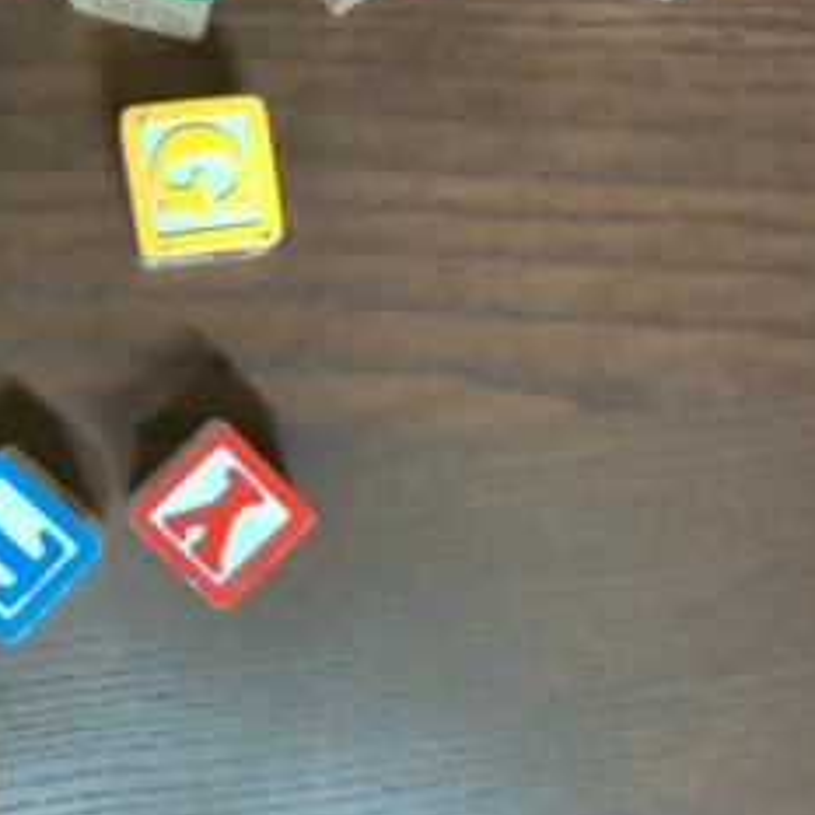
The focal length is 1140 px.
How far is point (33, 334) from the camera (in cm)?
26.3
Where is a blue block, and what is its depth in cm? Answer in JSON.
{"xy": [8, 543], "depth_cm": 24.0}
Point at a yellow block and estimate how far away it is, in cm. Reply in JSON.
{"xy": [194, 141], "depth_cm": 23.3}
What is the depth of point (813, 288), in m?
0.299
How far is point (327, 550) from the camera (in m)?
0.286
